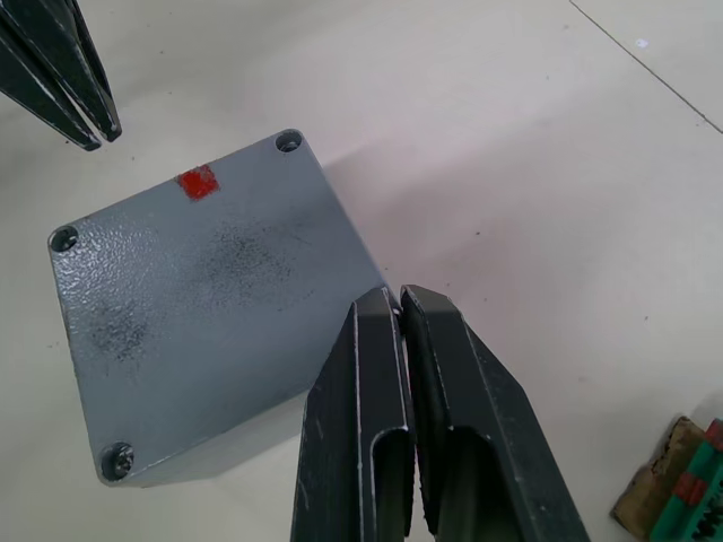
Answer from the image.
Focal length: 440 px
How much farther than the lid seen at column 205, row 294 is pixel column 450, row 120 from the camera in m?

0.083 m.

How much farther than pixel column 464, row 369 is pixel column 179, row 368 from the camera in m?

0.037 m.

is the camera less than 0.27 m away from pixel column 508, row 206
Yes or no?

Yes.

